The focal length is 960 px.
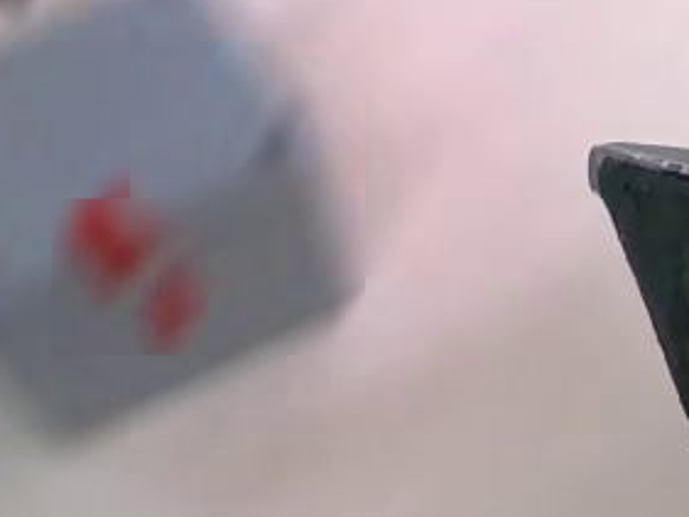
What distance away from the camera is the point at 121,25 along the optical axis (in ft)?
0.641

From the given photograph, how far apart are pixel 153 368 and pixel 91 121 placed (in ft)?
0.169

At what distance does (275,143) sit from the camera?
0.177 meters

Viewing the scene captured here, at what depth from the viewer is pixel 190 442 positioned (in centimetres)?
19.5

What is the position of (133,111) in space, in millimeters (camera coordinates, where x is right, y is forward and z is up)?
(-41, 182, 28)

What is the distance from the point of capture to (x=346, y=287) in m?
0.215

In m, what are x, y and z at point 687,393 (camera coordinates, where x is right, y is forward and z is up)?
(0.032, 0.096, -0.012)

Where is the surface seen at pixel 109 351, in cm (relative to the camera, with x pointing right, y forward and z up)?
(-4.5, 18.2, -1.8)

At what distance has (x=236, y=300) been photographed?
0.194m

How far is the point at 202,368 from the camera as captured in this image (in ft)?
0.663

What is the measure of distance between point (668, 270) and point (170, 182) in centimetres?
9.8

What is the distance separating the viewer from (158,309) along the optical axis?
183 millimetres

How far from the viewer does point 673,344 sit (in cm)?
9.8

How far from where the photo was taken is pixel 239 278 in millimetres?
190

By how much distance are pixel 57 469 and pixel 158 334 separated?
35 millimetres

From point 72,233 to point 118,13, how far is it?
0.058m
